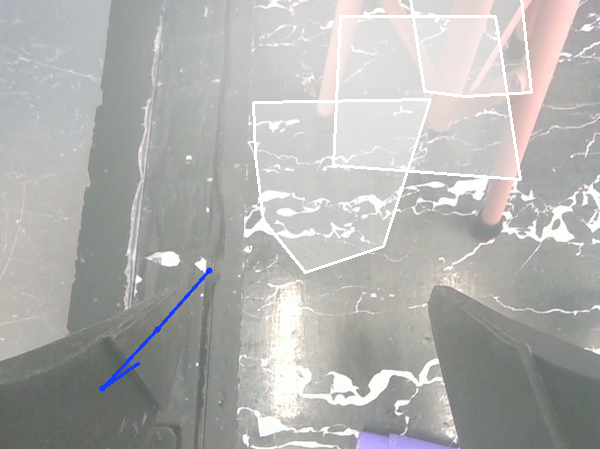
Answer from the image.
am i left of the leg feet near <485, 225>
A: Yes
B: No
A
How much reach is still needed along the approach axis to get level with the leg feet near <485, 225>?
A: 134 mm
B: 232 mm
A
